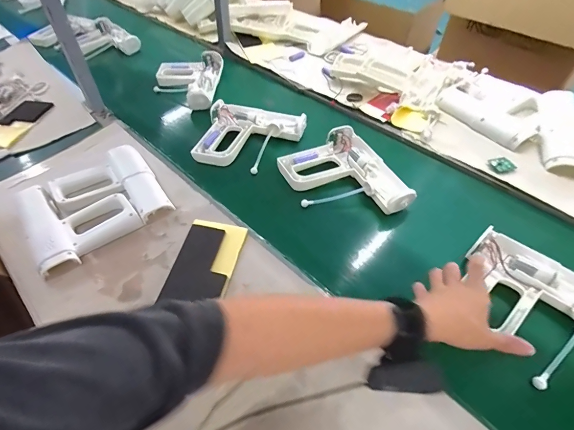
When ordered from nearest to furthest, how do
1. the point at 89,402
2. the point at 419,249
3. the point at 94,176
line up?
the point at 89,402 → the point at 94,176 → the point at 419,249

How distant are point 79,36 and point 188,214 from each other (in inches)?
37.06

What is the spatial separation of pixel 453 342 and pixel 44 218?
0.658 meters

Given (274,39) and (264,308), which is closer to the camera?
(264,308)

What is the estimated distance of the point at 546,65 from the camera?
4.120ft

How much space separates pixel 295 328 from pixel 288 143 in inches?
19.94

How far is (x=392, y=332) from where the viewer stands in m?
0.353

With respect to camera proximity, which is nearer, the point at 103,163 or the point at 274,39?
the point at 103,163

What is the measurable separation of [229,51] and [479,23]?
0.950 metres

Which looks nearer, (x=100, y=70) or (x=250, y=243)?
(x=250, y=243)

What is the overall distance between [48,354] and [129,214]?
0.393 meters

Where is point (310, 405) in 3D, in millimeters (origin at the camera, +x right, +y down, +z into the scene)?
(27, 233, 421)

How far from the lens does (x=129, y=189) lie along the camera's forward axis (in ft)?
2.110

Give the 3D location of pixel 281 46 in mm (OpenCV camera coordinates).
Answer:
(-22, -511, 1036)

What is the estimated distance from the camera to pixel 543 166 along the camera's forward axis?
0.712m

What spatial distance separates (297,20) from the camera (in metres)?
1.078

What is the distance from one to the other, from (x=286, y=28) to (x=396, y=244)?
76.1 centimetres

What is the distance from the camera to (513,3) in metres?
1.224

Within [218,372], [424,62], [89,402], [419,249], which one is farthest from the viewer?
[424,62]

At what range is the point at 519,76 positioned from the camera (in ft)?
4.369

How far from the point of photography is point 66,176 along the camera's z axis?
634 millimetres

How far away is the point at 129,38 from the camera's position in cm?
102.0

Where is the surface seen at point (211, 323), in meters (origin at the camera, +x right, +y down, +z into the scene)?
(-0.065, 0.092, 0.284)
